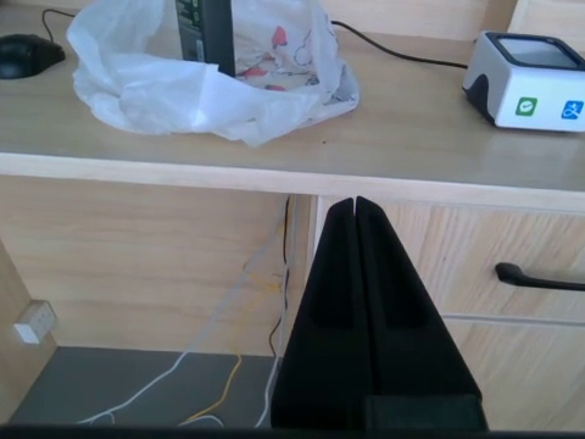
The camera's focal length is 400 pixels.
[request] Please tell me the depth of the point at column 251, row 381 as seen from the camera. Answer in centimetres.
[reply] That's 117.0 cm.
[request] Which is the far one, the point at column 291, row 172 or the point at column 189, row 251?
[reply] The point at column 189, row 251, by depth.
[request] Check whether the point at column 455, row 103 lies at a greater depth than the point at column 123, row 129. Answer yes or no.
[reply] yes
[request] depth from camera for the point at column 131, row 255
Answer in centimetres.
[reply] 103.0 cm or so.
[request] What distance separates the point at column 291, row 172 from the point at column 251, row 381 (centimetres)?
[reply] My estimate is 102.4 cm.
[request] How much distance separates the camera from the point at column 523, row 287 (centimetres)?
[reply] Estimated at 33.7 cm.
